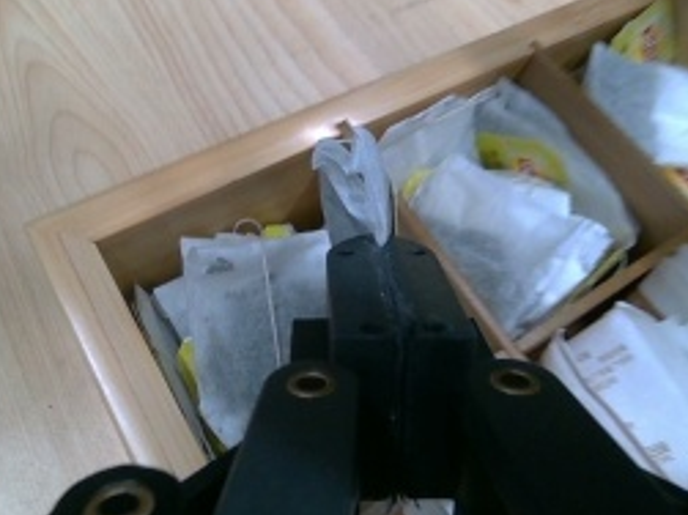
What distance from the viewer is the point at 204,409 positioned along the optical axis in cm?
13.0

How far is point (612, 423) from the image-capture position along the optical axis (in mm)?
150

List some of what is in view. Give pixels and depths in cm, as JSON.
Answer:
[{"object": "white tea bag", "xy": [352, 187], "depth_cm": 11.8}]

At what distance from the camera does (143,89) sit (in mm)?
242

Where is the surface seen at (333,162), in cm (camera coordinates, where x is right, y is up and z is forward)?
(-0.2, 1.9, 12.2)

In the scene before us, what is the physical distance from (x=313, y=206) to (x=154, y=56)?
131mm

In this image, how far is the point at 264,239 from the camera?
0.486ft

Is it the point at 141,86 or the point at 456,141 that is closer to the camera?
the point at 456,141

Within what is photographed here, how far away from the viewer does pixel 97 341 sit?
0.12 meters

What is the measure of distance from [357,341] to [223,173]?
3.05 inches

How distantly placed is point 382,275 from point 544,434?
37 millimetres

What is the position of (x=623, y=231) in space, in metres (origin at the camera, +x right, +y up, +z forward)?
(0.075, 0.007, 0.161)

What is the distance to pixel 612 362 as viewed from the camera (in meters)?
0.15

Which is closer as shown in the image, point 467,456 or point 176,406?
point 467,456

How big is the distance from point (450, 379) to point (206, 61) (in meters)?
0.21

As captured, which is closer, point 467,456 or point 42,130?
point 467,456

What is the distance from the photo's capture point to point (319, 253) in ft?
0.51

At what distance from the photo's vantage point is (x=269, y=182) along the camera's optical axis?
0.491ft
